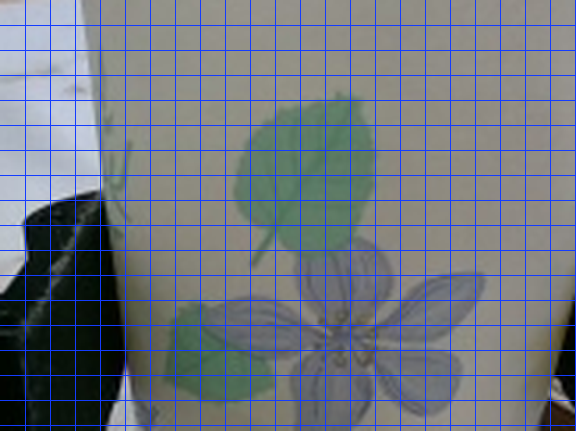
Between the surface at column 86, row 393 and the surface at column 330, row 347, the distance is 3.0cm.
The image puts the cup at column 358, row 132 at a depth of 7.2cm.
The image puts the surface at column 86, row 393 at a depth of 8.8cm.
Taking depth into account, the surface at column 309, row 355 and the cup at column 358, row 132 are 2.4cm apart.
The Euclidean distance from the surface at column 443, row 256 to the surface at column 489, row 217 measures 0.6cm.
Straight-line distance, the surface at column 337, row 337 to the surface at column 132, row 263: 2.6cm.
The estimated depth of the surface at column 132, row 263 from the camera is 8.9cm.
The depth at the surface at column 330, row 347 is 8.0cm.
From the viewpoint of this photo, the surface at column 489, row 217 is 7.6cm away.
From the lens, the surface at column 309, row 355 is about 8.1cm away.
